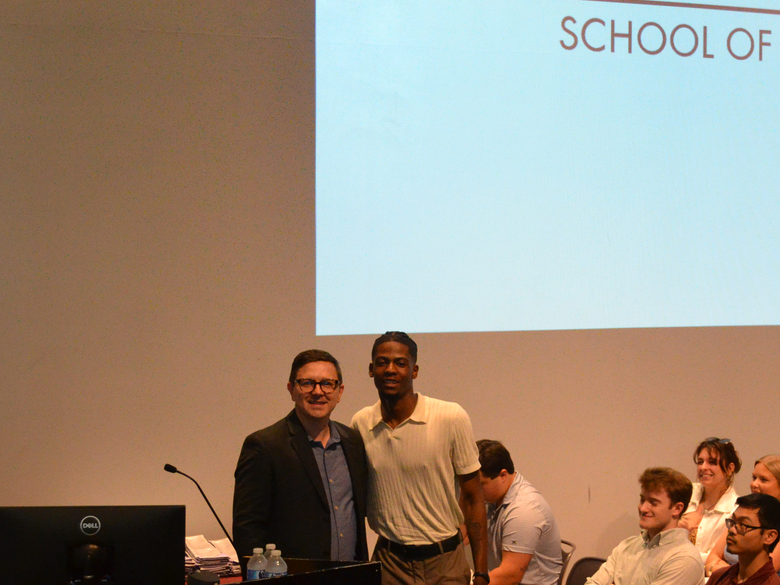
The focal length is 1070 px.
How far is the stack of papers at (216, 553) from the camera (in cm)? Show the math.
Edge pixels: (184, 566), (240, 566)
Physical size ≈ 21.4 cm
Size in the image = 240 − 184 = 56 px
Depth = focal length × physical size / size in the image = 1070 × 21.4 / 56 = 408.9 cm
